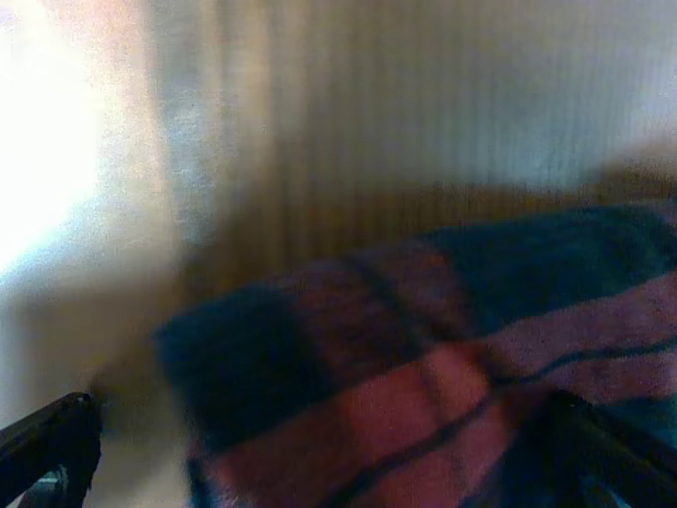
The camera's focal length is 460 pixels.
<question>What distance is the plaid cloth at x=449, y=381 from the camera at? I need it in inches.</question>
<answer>It's roughly 3.1 in from the lens.</answer>
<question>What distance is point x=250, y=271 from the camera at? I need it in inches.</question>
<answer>It's roughly 4.2 in from the lens.</answer>
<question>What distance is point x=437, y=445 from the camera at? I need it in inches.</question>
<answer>It's roughly 3.1 in from the lens.</answer>
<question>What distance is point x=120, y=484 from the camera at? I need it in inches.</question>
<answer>It's roughly 4.1 in from the lens.</answer>
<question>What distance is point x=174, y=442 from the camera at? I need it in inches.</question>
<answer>It's roughly 4.2 in from the lens.</answer>
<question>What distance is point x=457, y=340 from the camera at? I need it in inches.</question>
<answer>It's roughly 3.2 in from the lens.</answer>
